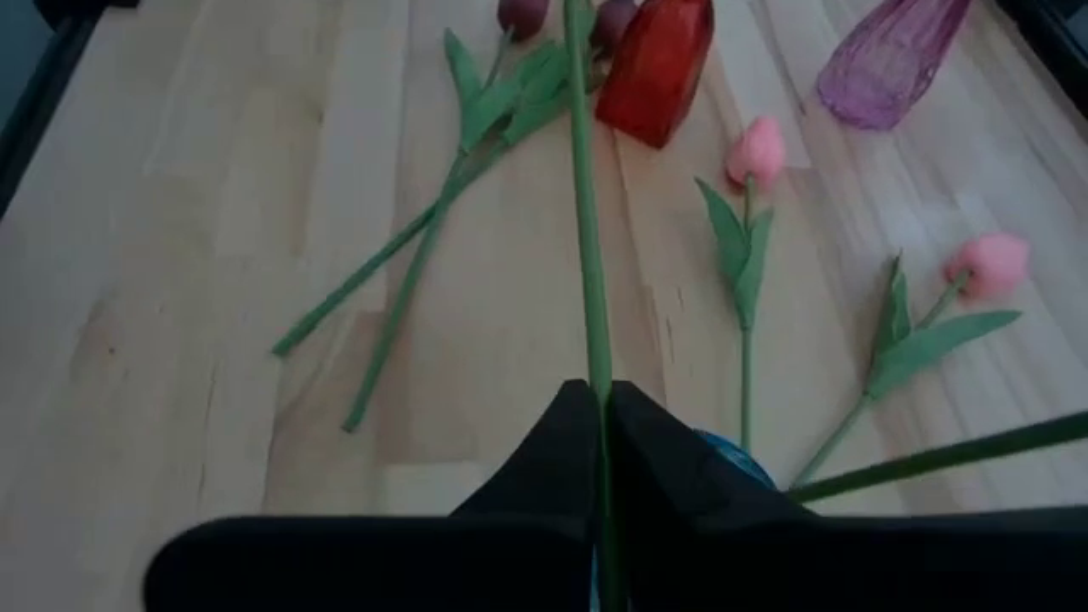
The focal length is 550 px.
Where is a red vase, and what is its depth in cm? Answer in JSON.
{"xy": [648, 94], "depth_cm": 33.6}
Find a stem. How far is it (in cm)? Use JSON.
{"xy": [1063, 430], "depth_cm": 9.5}
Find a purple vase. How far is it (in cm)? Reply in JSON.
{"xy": [878, 73], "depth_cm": 36.8}
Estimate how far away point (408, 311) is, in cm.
28.2
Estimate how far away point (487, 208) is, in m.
0.320
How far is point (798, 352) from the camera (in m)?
0.298
